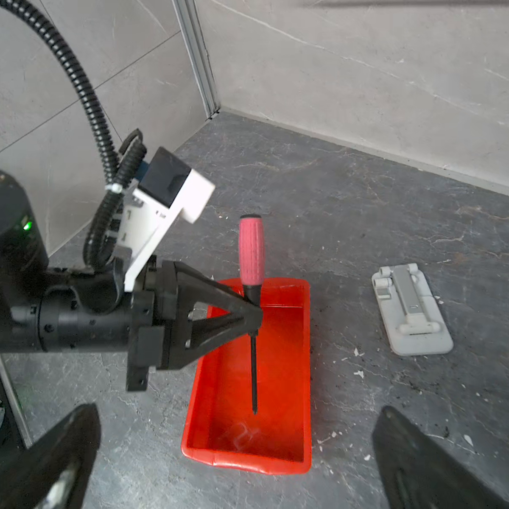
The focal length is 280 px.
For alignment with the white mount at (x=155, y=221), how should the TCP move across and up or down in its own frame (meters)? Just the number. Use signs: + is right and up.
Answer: [-0.050, 0.023]
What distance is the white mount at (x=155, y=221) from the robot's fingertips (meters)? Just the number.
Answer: 0.122
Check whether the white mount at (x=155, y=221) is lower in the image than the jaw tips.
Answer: no
